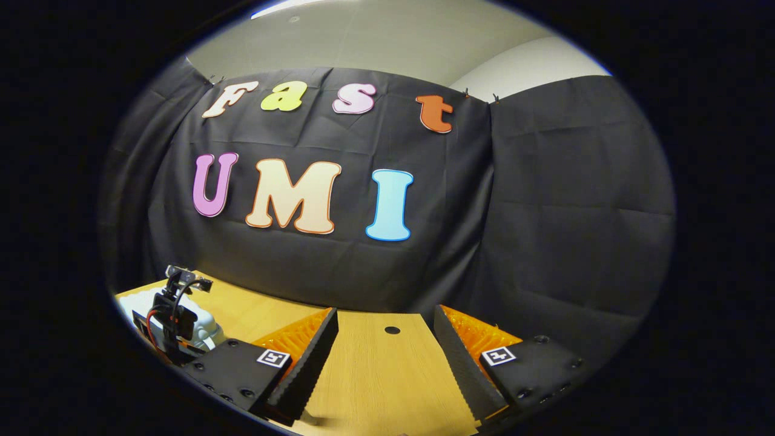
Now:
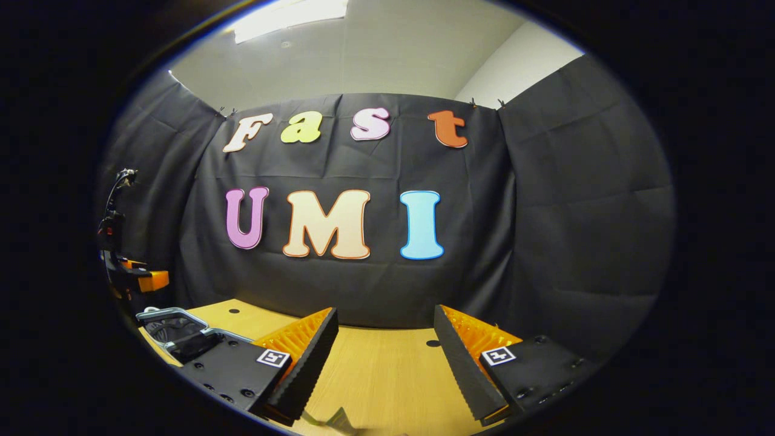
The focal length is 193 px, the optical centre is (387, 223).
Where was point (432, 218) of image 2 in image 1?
[402, 200]
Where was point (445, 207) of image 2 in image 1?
[417, 190]
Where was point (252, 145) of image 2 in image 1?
[231, 111]
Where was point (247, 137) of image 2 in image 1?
[228, 103]
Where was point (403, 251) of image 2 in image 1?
[368, 230]
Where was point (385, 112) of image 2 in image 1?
[372, 89]
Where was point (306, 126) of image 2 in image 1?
[289, 95]
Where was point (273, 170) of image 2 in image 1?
[247, 136]
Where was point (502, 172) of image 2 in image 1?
[481, 164]
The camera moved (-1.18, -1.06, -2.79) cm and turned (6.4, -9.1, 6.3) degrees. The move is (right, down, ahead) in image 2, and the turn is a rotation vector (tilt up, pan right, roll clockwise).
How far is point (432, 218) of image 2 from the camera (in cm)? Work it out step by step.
Same point in image 1: (402, 200)
Lens distortion: small
Corrected for the turn = (402, 200) rotated by (-6.4, 9.1, -6.3) degrees = (432, 218)
Disparity in x = 432 - 432 = 0 px, too small to triangulate
Estimated depth ≈ 75.8 cm
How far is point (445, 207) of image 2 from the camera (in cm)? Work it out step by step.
Same point in image 1: (417, 190)
Lens distortion: small
Corrected for the turn = (417, 190) rotated by (-6.4, 9.1, -6.3) degrees = (446, 206)
Disparity in x = 446 - 445 = 1 px, too small to triangulate
Estimated depth ≈ 77.4 cm
